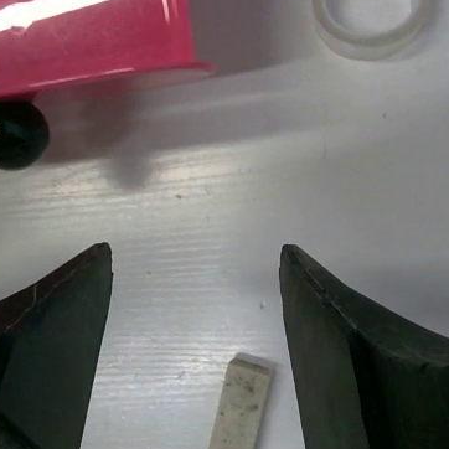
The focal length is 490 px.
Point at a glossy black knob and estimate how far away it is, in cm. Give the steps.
Location: (9, 129)
Endpoints: (11, 102), (11, 169)
Span in pixels = 169 - 102 = 67 px
Real span ≈ 2.7 cm
Distance from the camera = focal length · real span / span in pixels = 490 · 2.7 / 67 = 19.7 cm
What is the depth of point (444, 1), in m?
0.22
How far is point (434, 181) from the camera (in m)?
0.22
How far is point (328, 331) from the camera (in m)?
0.09
